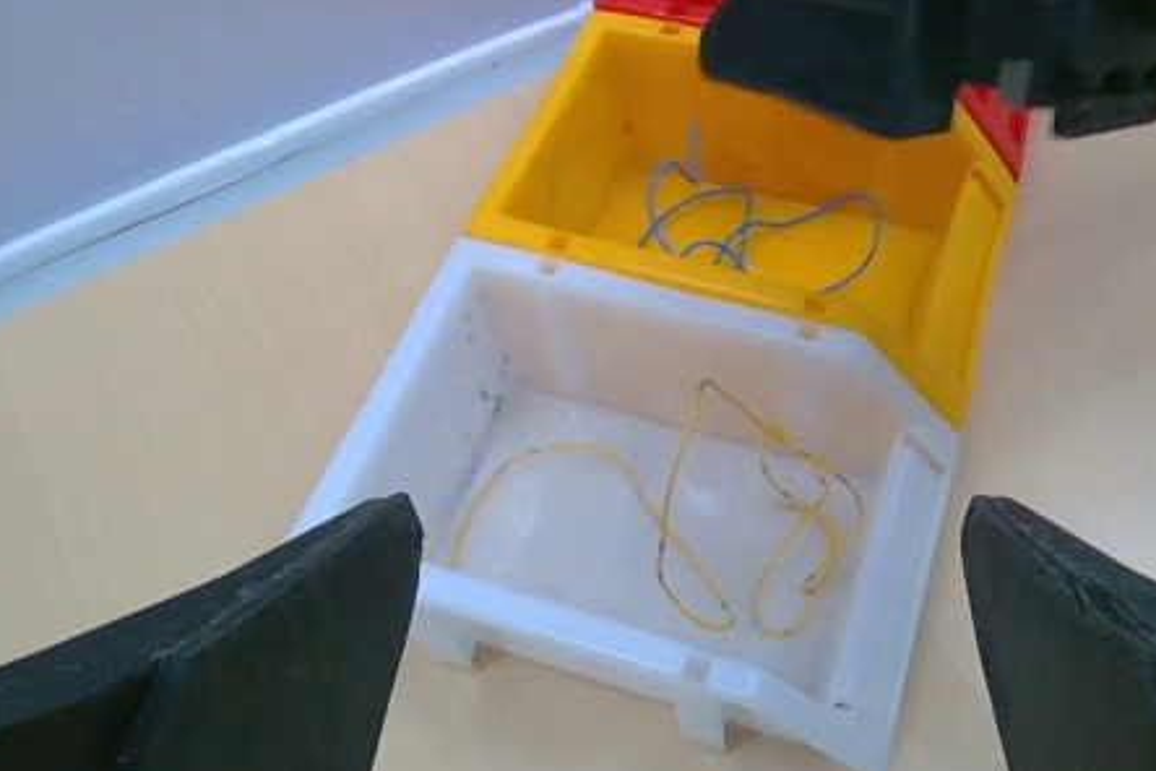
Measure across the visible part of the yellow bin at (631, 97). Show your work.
Real size ≈ 17.9 cm
Opposite edges: (541, 103), (990, 278)
Apparent size = sqrt((990 - 541)^2 + (278 - 103)^2) = 482 px
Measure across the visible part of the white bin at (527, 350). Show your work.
Real size ≈ 18.5 cm
Opposite edges: (348, 431), (924, 575)
Apparent size = sqrt((924 - 348)^2 + (575 - 431)^2) = 594 px
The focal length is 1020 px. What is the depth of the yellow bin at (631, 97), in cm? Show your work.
Distance = focal length * real size / apparent size = 1020 * 17.9 / 482 = 37.9 cm
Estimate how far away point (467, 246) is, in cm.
34.2
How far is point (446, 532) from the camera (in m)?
0.369
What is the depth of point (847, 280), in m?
0.423
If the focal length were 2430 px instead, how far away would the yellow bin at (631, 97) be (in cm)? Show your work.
Distance = focal length * real size / apparent size = 2430 * 17.9 / 482 = 90.2 cm
